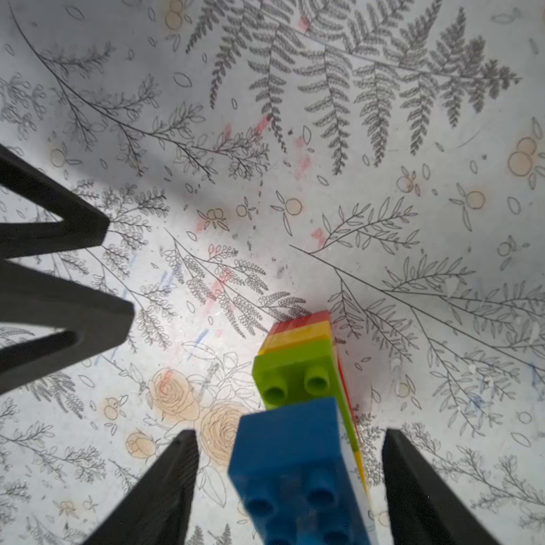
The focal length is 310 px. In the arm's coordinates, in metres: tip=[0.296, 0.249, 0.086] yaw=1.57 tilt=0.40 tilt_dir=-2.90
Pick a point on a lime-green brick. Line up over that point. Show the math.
Lime-green brick: pixel (295, 373)
Spot straight below the gripper: (291, 446)
Offset right in the image ≈ -0.001 m
Offset up in the image ≈ 0.014 m
Image right, in the arm's axes = (cos(yaw), sin(yaw)) = (cos(1.57), sin(1.57)) = (0.001, 1.000)
Image up, in the arm's axes = (-sin(yaw), cos(yaw)) = (-1.000, 0.001)
Move = offset right · image right + offset up · image up = -0.001 · (0.001, 1.000) + 0.014 · (-1.000, 0.001) = (-0.014, -0.001) m
Goal = tip + move = (0.296, 0.249) + (-0.014, -0.001) = (0.282, 0.248) m
Length of the move = √((-0.014)² + (-0.001)²) = 0.014 m
Lined up before the move (within 0.02 m)? 0.014 < 0.02, so yes
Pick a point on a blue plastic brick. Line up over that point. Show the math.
Blue plastic brick: pixel (295, 475)
Spot straight below the gripper: (291, 446)
Offset right in the image ≈ 0.002 m
Offset up in the image ≈ 0.003 m
Image right, in the arm's axes = (cos(yaw), sin(yaw)) = (cos(1.57), sin(1.57)) = (0.001, 1.000)
Image up, in the arm's axes = (-sin(yaw), cos(yaw)) = (-1.000, 0.001)
Move = offset right · image right + offset up · image up = 0.002 · (0.001, 1.000) + 0.003 · (-1.000, 0.001) = (-0.003, 0.002) m
Goal = tip + move = (0.296, 0.249) + (-0.003, 0.002) = (0.293, 0.251) m
Length of the move = √((-0.003)² + 0.002²) = 0.004 m
Lined up before the move (within 0.02 m)? 0.004 < 0.02, so yes
